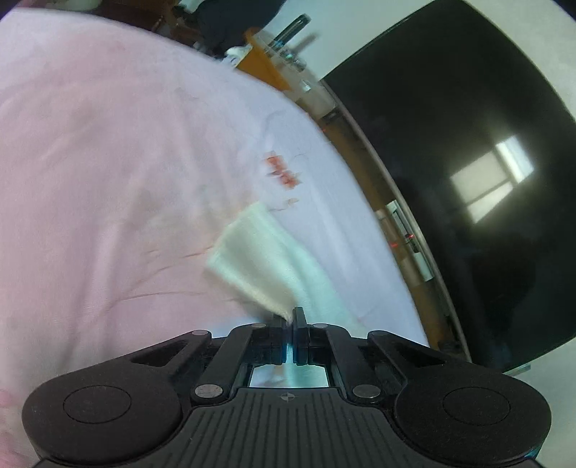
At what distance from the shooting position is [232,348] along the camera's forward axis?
0.279 feet

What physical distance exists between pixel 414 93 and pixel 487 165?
0.30 m

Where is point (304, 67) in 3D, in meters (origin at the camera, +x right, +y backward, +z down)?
(0.096, -1.045, -0.826)

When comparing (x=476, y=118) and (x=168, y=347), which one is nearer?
(x=168, y=347)

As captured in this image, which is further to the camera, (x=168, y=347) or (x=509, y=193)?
(x=509, y=193)

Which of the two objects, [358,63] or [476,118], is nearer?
[476,118]

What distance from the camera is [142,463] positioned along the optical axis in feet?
0.11

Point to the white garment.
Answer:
[257, 265]

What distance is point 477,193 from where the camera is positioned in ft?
1.95

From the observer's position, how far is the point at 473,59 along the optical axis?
506mm

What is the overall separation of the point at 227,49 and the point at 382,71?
2.957 ft

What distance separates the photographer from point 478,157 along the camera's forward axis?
22.65 inches

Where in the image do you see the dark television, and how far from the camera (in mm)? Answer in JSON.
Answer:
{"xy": [468, 162], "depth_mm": 596}

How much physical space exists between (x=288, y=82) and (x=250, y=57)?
9.13 inches

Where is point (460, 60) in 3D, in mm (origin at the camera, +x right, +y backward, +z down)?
(527, -532, -560)

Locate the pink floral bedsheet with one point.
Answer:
(108, 162)

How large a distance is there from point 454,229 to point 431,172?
170 millimetres

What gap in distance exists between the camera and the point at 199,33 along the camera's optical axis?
3.760 feet

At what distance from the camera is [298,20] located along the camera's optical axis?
0.91m

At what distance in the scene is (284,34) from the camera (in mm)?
930
